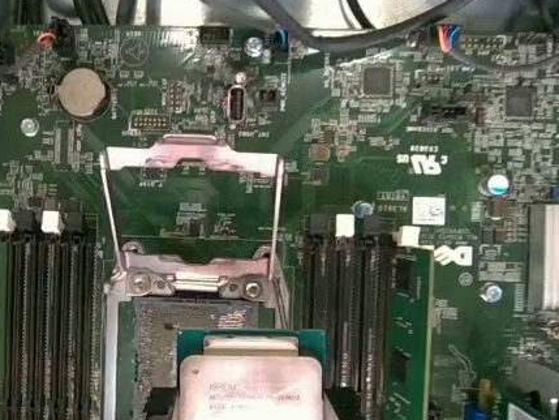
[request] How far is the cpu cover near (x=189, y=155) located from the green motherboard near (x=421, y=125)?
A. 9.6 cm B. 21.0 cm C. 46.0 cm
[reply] A.
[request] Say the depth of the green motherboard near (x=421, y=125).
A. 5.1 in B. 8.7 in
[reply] B.
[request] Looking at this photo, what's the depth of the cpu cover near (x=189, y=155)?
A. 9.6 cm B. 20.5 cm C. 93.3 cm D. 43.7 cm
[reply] B.
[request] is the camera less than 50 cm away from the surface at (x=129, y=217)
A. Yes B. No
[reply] A.
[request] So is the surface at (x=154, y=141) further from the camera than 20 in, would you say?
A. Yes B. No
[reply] B.
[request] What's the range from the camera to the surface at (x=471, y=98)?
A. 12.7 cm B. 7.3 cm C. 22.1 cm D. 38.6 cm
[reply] C.
